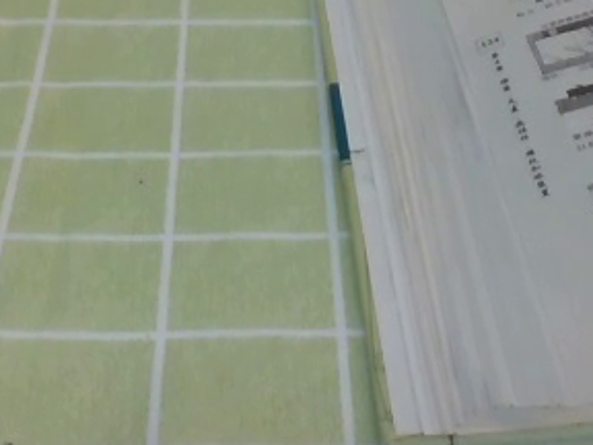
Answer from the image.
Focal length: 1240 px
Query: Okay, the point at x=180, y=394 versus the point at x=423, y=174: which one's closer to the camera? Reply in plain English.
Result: Between the point at x=180, y=394 and the point at x=423, y=174, the one more in the foreground is the point at x=180, y=394.
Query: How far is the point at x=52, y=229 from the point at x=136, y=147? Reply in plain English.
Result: In the real scene, the point at x=52, y=229 and the point at x=136, y=147 are separated by 5.0 centimeters, point to point.
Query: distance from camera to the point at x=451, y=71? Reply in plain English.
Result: From where the picture was taken, the point at x=451, y=71 is about 44.8 centimeters away.
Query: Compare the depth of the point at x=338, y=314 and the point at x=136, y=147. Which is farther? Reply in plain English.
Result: For the point at x=338, y=314 versus the point at x=136, y=147, the deeper object is the point at x=136, y=147.
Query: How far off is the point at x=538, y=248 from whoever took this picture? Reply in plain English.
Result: The estimated depth of the point at x=538, y=248 from the camera is 36.9 centimeters.
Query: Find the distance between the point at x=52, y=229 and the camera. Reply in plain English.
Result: The range from the camera to the point at x=52, y=229 is 39.9 centimeters.
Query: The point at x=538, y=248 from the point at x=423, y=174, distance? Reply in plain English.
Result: The point at x=538, y=248 and the point at x=423, y=174 are 5.5 centimeters apart.
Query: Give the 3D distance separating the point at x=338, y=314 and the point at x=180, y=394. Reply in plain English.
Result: Between the point at x=338, y=314 and the point at x=180, y=394, the distance is 5.4 centimeters.
